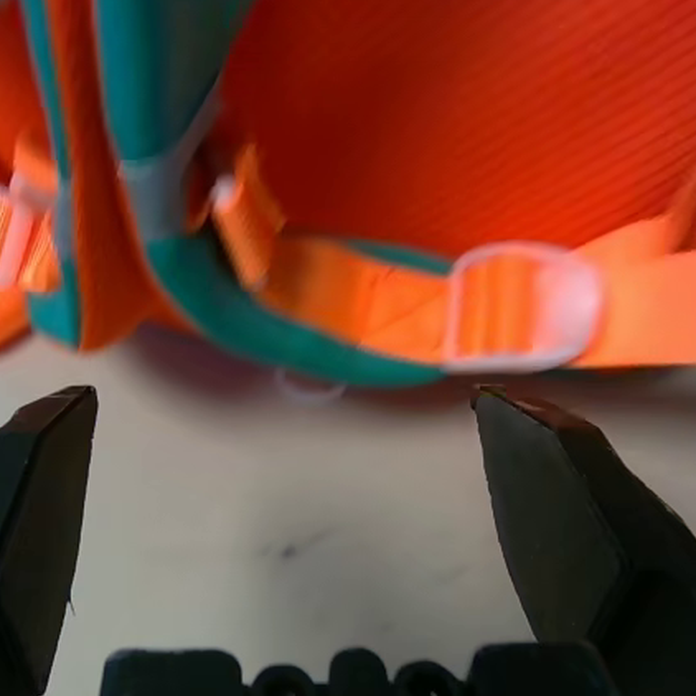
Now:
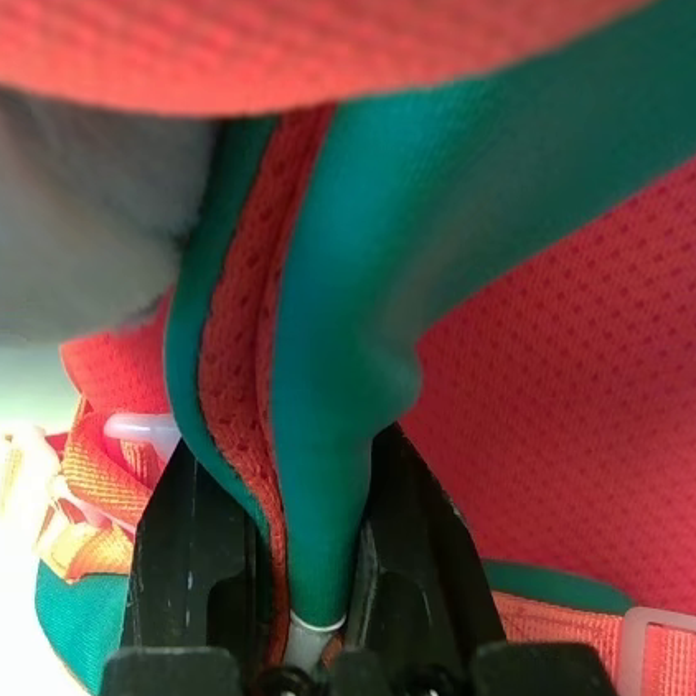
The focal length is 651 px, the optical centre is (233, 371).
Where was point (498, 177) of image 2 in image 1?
out of view
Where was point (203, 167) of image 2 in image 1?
out of view
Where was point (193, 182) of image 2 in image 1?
out of view
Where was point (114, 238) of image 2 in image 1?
out of view
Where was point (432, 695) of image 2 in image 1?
on the gripper
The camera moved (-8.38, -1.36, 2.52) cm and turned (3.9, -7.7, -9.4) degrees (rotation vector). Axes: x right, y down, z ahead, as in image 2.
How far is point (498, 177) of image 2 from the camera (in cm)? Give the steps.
Match in image 1: out of view, so can't triangulate
Depth by eye ≈ 5.8 cm
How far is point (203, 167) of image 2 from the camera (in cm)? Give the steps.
Match in image 1: out of view, so can't triangulate
Depth by eye ≈ 6.1 cm
